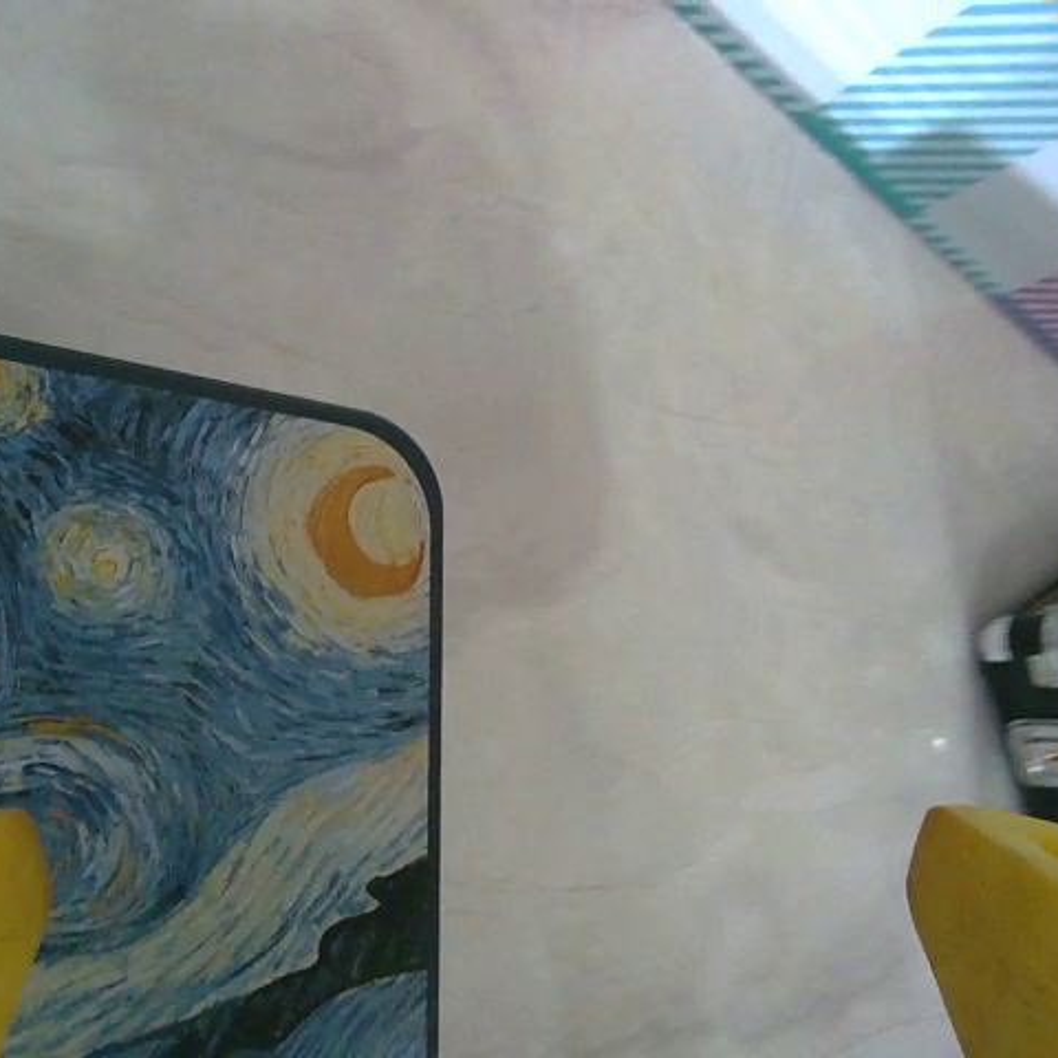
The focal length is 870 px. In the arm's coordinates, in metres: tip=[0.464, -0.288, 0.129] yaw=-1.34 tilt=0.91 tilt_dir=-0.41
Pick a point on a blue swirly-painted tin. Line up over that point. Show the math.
Blue swirly-painted tin: pixel (106, 662)
Where the gripper would land: (230, 816)
Error right in the image ≈ -0.022 m
Error up in the image ≈ 0.024 m
Image right, in the arm's axes = (cos(yaw), sin(yaw)) = (cos(-1.34), sin(-1.34)) = (0.229, -0.973)
Image up, in the arm's axes = (-sin(yaw), cos(yaw)) = (0.973, 0.229)
Move = error right × image right + error up × image up = -0.022 × (0.229, -0.973) + 0.024 × (0.973, 0.229) = (0.018, 0.027) m
Goal = tip + move = (0.464, -0.288) + (0.018, 0.027) = (0.482, -0.261) m
Distance to move = √(0.018² + 0.027²) = 0.032 m
Lined up before the move (within 0.02 m)? 0.032 ≥ 0.02, so no
